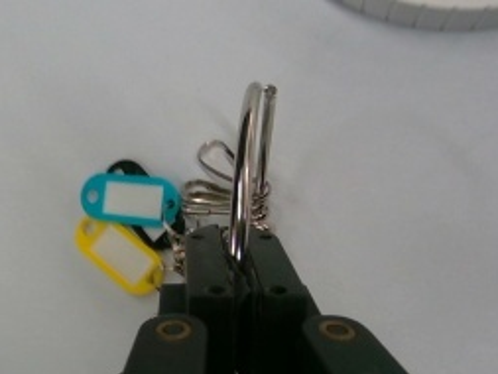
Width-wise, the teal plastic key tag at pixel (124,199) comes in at two centimetres.
